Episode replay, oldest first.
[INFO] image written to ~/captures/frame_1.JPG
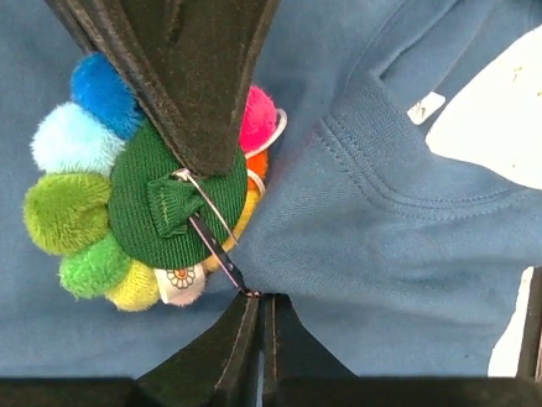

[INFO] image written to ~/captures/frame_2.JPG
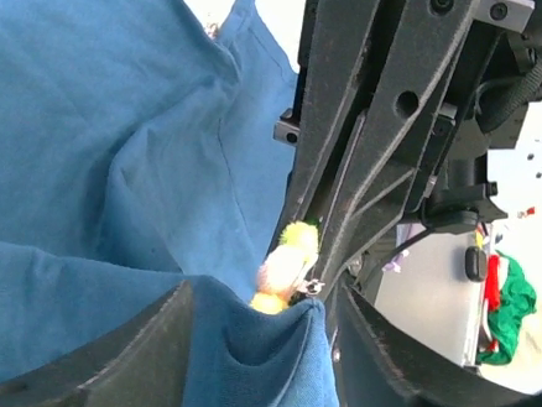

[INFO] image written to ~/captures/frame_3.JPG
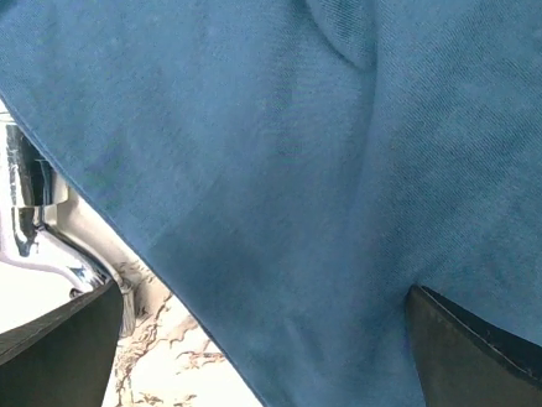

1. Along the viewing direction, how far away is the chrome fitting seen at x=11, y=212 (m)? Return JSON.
{"result_m": 0.167}
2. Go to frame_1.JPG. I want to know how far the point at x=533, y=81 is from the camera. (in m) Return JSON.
{"result_m": 0.214}
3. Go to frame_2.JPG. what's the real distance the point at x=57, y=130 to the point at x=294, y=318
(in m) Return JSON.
{"result_m": 0.174}
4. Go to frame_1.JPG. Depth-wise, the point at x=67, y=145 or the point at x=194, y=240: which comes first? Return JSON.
{"result": "point at x=67, y=145"}
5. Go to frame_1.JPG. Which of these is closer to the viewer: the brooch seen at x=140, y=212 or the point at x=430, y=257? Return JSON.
{"result": "brooch seen at x=140, y=212"}
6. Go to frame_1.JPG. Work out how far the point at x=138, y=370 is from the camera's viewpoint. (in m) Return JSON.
{"result_m": 0.182}
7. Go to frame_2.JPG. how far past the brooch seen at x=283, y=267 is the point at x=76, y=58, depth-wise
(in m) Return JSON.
{"result_m": 0.117}
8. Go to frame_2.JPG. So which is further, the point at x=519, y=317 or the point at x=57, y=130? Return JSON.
{"result": "point at x=519, y=317"}
